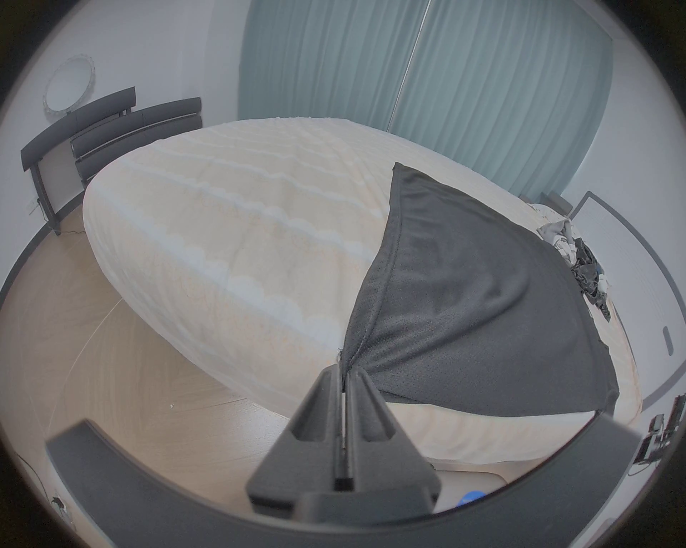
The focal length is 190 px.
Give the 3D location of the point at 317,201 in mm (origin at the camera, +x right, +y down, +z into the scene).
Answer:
(-27, -81, 196)

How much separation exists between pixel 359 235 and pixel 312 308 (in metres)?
0.088

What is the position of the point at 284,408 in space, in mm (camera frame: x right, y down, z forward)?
(-50, 120, 139)

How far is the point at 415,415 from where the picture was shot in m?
0.094

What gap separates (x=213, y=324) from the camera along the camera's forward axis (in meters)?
0.108

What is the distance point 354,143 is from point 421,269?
0.482m

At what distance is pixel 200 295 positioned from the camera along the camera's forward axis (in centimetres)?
10.9

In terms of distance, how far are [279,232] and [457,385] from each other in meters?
0.175

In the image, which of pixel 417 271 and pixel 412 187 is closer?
pixel 417 271

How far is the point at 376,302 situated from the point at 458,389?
0.081 metres

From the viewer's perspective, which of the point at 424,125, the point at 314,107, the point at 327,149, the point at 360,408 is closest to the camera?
the point at 360,408

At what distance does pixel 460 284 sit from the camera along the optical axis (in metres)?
0.146

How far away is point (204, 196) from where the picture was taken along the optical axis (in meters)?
0.162

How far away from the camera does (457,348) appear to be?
0.364 ft

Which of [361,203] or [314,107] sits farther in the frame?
[314,107]

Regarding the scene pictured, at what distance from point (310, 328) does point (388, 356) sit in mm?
50

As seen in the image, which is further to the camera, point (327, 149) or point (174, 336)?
point (327, 149)

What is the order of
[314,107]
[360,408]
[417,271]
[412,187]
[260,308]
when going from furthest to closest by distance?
[314,107]
[412,187]
[417,271]
[260,308]
[360,408]

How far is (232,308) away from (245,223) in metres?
0.080

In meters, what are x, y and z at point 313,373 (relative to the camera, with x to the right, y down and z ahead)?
(-0.017, 0.060, 0.102)

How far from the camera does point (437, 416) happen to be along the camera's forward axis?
0.305ft

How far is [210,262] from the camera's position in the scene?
118 mm

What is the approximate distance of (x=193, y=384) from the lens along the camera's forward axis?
360 millimetres
